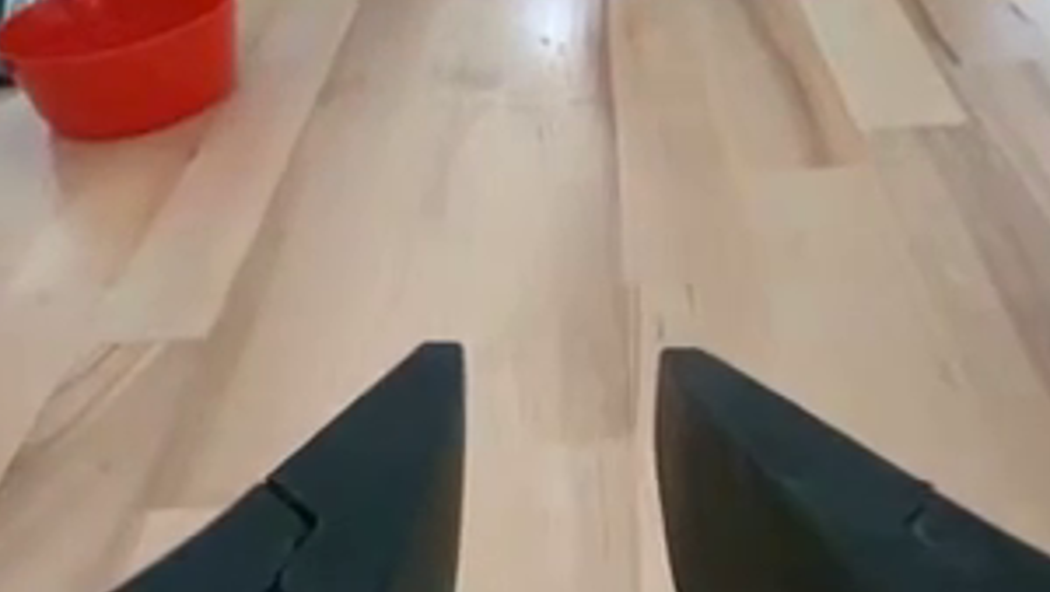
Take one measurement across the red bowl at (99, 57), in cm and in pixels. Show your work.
Real size ≈ 10.1 cm
Edge pixels: (23, 88), (235, 17)
Size in pixels = √((235 − 23)² + (88 − 17)²) = 224 px
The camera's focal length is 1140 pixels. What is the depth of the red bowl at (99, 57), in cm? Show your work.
Depth = focal length × real size ÷ size in pixels = 1140 × 10.1 ÷ 224 = 51.4 cm
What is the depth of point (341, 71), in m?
0.562
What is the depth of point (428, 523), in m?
0.075
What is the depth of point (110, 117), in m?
0.521
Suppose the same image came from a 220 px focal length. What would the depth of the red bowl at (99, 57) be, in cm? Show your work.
Depth = focal length × real size ÷ size in pixels = 220 × 10.1 ÷ 224 = 9.9 cm
